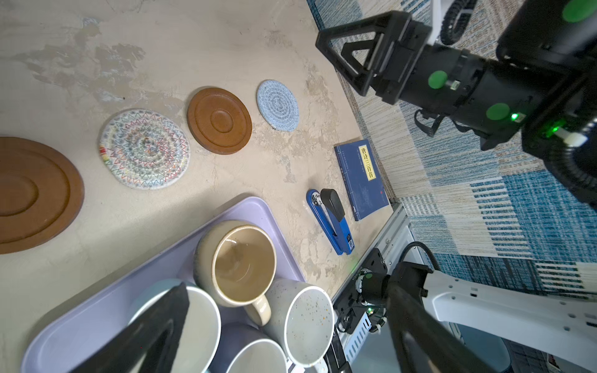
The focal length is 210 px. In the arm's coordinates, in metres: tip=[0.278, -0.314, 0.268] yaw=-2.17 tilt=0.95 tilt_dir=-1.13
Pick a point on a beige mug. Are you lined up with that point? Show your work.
Beige mug: pixel (235, 254)
Spot straight below the gripper: (196, 272)
Gap right in the image ≈ 0.059 m
Gap up in the image ≈ 0.018 m
Image right, in the arm's axes = (cos(yaw), sin(yaw)) = (cos(-2.17), sin(-2.17)) = (-0.564, -0.826)
Image up, in the arm's axes = (-sin(yaw), cos(yaw)) = (0.826, -0.564)
Move = gap right × image right + gap up × image up = 0.059 × (-0.564, -0.826) + 0.018 × (0.826, -0.564) = (-0.018, -0.059) m
New position = tip + move = (0.278, -0.314) + (-0.018, -0.059) = (0.260, -0.373) m
Length of the move = √((-0.018)² + (-0.059)²) = 0.062 m
Lined up (within 0.02 m)? 0.062 ≥ 0.02, so no
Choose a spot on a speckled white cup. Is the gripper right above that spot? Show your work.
Speckled white cup: pixel (299, 327)
Spot straight below the gripper: (196, 272)
Gap right in the image ≈ 0.151 m
Gap up in the image ≈ -0.078 m
Image right, in the arm's axes = (cos(yaw), sin(yaw)) = (cos(-2.17), sin(-2.17)) = (-0.564, -0.826)
Image up, in the arm's axes = (-sin(yaw), cos(yaw)) = (0.826, -0.564)
Move = gap right × image right + gap up × image up = 0.151 × (-0.564, -0.826) + (-0.078) × (0.826, -0.564) = (-0.150, -0.081) m
New position = tip + move = (0.278, -0.314) + (-0.150, -0.081) = (0.128, -0.395) m
Length of the move = √((-0.150)² + (-0.081)²) = 0.170 m
Lined up (within 0.02 m)? 0.170 ≥ 0.02, so no
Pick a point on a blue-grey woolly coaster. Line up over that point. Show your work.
Blue-grey woolly coaster: pixel (276, 101)
Spot straight below the gripper: (196, 272)
Gap right in the image ≈ 0.130 m
Gap up in the image ≈ 0.301 m
Image right, in the arm's axes = (cos(yaw), sin(yaw)) = (cos(-2.17), sin(-2.17)) = (-0.564, -0.826)
Image up, in the arm's axes = (-sin(yaw), cos(yaw)) = (0.826, -0.564)
Move = gap right × image right + gap up × image up = 0.130 × (-0.564, -0.826) + 0.301 × (0.826, -0.564) = (0.175, -0.277) m
New position = tip + move = (0.278, -0.314) + (0.175, -0.277) = (0.453, -0.591) m
Length of the move = √(0.175² + (-0.277)²) = 0.328 m
Lined up already (within 0.02 m)? 0.328 ≥ 0.02, so no
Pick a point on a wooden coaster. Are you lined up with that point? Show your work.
Wooden coaster: pixel (44, 205)
Spot straight below the gripper: (196, 272)
Gap right in the image ≈ -0.148 m
Gap up in the image ≈ 0.065 m
Image right, in the arm's axes = (cos(yaw), sin(yaw)) = (cos(-2.17), sin(-2.17)) = (-0.564, -0.826)
Image up, in the arm's axes = (-sin(yaw), cos(yaw)) = (0.826, -0.564)
Move = gap right × image right + gap up × image up = -0.148 × (-0.564, -0.826) + 0.065 × (0.826, -0.564) = (0.137, 0.086) m
New position = tip + move = (0.278, -0.314) + (0.137, 0.086) = (0.415, -0.228) m
Length of the move = √(0.137² + 0.086²) = 0.162 m
Lined up (within 0.02 m)? 0.162 ≥ 0.02, so no
